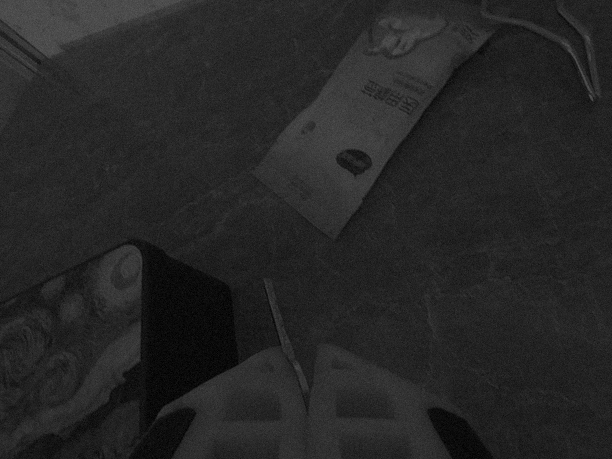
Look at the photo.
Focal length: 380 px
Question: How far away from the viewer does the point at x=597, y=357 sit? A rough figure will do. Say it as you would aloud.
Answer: Fifteen centimetres.

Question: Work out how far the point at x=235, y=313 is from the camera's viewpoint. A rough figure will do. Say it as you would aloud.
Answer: Twenty-four centimetres.

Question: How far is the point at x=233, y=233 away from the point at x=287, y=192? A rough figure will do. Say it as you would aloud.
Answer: Five centimetres.

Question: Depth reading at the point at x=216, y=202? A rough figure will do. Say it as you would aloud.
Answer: Twenty-eight centimetres.

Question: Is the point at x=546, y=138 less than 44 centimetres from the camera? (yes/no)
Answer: Yes.

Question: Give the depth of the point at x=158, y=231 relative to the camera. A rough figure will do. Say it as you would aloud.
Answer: Thirty centimetres.

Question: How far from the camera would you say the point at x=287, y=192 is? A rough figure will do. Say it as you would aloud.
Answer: Twenty-six centimetres.

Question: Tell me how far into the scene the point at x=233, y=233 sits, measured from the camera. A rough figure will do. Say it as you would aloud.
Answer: Twenty-seven centimetres.

